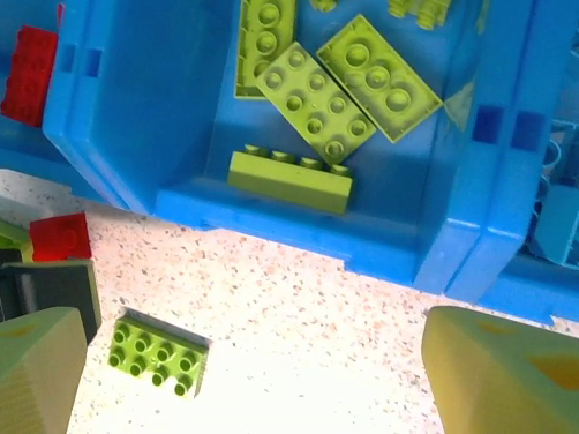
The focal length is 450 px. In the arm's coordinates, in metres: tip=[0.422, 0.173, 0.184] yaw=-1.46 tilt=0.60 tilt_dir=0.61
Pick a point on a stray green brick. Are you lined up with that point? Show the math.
Stray green brick: at (258, 171)
Spot straight below the gripper: (332, 253)
Error right in the picture: about -0.041 m
Error up in the picture: about 0.038 m
Picture right, in the arm's axes = (cos(yaw), sin(yaw)) = (cos(-1.46), sin(-1.46)) = (0.111, -0.994)
Picture up, in the arm's axes = (-sin(yaw), cos(yaw)) = (0.994, 0.111)
Move = error right * picture right + error up * picture up = -0.041 * (0.111, -0.994) + 0.038 * (0.994, 0.111) = (0.033, 0.045) m
New position = tip + move = (0.422, 0.173) + (0.033, 0.045) = (0.455, 0.218) m
Distance to move = sqrt(0.033^2 + 0.045^2) = 0.056 m
Lined up (within 0.02 m)? 0.056 >= 0.02, so no
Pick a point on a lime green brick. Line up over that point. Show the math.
Lime green brick: at (381, 82)
Spot straight below the gripper: (332, 253)
Error right in the picture: about 0.021 m
Error up in the picture: about 0.084 m
Picture right, in the arm's axes = (cos(yaw), sin(yaw)) = (cos(-1.46), sin(-1.46)) = (0.111, -0.994)
Picture up, in the arm's axes = (-sin(yaw), cos(yaw)) = (0.994, 0.111)
Move = error right * picture right + error up * picture up = 0.021 * (0.111, -0.994) + 0.084 * (0.994, 0.111) = (0.086, -0.012) m
New position = tip + move = (0.422, 0.173) + (0.086, -0.012) = (0.508, 0.161) m
Distance to move = sqrt(0.086^2 + (-0.012)^2) = 0.087 m
Lined up before the move (within 0.02 m)? 0.087 >= 0.02, so no
